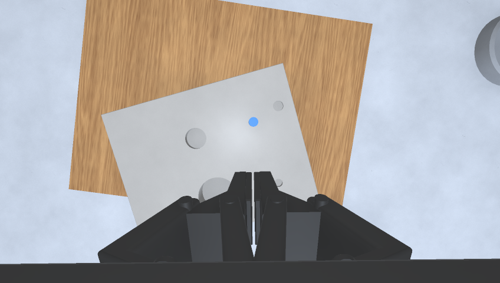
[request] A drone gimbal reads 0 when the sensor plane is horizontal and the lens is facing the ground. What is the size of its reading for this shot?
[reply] 4 deg
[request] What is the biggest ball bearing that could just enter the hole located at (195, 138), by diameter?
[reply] 0.9 inches
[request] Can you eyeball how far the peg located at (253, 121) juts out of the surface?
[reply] 0.6 inches
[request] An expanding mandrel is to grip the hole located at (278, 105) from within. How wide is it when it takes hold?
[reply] 0.4 inches
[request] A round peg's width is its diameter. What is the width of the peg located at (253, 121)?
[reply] 0.4 inches
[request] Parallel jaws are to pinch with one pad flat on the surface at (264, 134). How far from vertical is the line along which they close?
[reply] 0 deg
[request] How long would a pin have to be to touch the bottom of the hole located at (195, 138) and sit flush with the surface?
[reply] 0.3 inches
